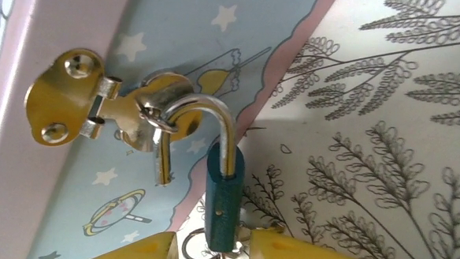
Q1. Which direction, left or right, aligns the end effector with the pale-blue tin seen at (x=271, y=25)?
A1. The answer is right.

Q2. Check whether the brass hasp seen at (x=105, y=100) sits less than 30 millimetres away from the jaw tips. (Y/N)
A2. N

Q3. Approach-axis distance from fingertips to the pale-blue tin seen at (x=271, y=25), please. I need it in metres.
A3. Roughly 0.019 metres.

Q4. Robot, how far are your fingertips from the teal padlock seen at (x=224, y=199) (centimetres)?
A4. 1.6 centimetres.

